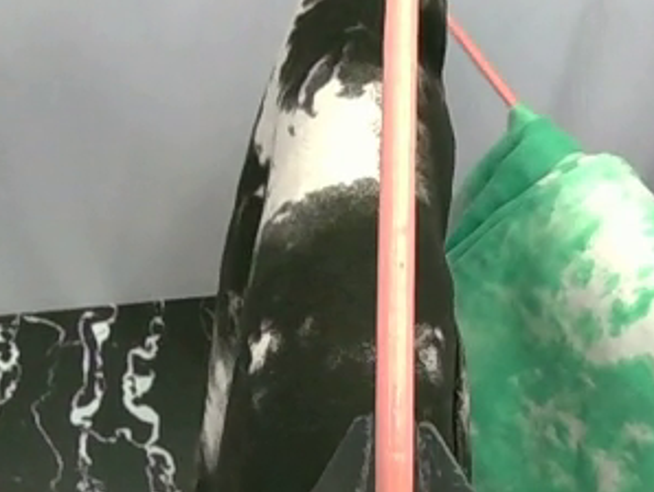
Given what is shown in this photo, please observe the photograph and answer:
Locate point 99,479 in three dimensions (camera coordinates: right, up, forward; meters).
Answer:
(-0.165, -0.171, 0.626)

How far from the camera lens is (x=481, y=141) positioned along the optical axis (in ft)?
2.073

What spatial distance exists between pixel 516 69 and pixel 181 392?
34.8 cm

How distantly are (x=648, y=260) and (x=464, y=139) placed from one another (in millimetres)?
306

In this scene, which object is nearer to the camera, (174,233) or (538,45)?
(538,45)

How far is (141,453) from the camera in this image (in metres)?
0.640

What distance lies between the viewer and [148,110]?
1.872 ft

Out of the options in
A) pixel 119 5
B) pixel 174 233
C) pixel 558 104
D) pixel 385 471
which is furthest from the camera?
pixel 174 233

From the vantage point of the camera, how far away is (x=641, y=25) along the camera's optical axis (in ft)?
1.868

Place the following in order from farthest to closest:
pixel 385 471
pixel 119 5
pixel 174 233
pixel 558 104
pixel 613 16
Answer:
pixel 174 233 → pixel 558 104 → pixel 613 16 → pixel 119 5 → pixel 385 471

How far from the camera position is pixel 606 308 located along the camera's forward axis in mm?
342

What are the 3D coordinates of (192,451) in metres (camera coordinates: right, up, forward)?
(-0.100, -0.154, 0.641)

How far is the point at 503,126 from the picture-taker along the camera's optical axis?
62.2cm

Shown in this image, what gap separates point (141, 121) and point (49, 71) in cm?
6.4

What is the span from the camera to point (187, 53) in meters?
0.539

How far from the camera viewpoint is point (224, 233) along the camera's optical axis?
26.72 inches

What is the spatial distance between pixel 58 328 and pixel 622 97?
18.65 inches

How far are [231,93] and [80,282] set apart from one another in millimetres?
225

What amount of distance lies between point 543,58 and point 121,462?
16.38 inches

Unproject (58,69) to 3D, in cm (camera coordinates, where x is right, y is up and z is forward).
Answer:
(-15.7, 10.3, 53.5)

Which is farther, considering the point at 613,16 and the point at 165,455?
the point at 165,455

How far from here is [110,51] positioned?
530 mm

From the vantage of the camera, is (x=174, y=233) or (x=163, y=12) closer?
(x=163, y=12)
